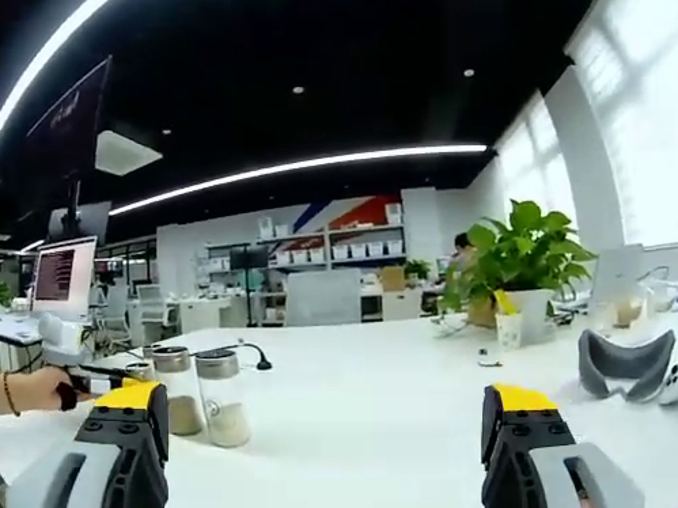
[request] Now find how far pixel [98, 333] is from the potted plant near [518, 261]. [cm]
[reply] 346.4 cm.
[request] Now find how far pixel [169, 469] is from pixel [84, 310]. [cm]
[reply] 59.5 cm.
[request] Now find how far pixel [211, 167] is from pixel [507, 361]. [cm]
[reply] 429.8 cm.
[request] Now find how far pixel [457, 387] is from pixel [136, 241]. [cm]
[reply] 691.3 cm.
